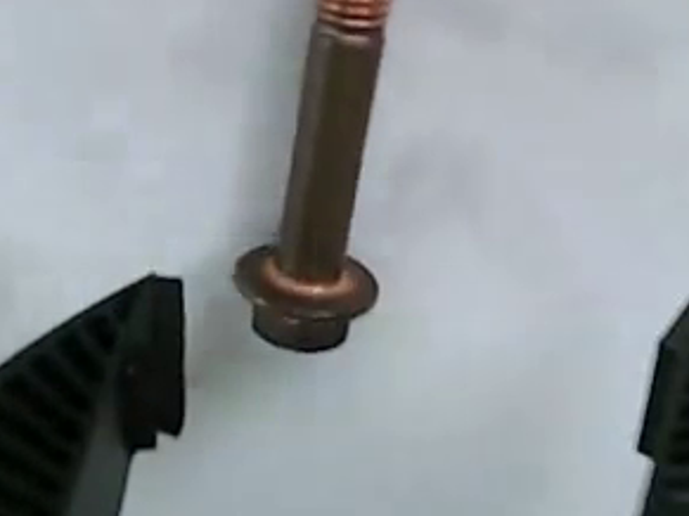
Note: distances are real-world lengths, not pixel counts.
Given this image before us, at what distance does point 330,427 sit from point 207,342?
29 millimetres

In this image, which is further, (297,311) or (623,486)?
(623,486)

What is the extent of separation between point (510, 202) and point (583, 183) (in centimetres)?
1.2

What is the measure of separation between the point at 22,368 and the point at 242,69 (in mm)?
58

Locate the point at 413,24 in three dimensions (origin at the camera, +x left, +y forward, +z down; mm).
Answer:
(-10, 152, -33)

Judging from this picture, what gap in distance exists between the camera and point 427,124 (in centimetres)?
16.1

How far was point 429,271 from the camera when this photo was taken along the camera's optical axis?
17.5 centimetres

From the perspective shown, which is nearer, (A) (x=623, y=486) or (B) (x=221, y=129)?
(B) (x=221, y=129)

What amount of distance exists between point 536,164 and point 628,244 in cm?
2.3

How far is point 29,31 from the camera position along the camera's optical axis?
0.470 feet

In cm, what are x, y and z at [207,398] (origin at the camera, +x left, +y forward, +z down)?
(2.3, 17.9, 2.3)

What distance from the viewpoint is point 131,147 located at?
15.4cm

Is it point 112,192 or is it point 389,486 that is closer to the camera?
point 112,192

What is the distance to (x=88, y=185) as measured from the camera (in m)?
0.16

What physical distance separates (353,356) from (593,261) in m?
0.04

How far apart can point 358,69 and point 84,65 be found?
3.9 centimetres

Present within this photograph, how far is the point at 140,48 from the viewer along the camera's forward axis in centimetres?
14.8

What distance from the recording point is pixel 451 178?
16.7cm

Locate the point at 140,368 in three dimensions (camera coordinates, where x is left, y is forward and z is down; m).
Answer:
(0.023, 0.120, 0.012)

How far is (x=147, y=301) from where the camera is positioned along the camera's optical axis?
12.5 cm

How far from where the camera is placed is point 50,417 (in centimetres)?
10.6
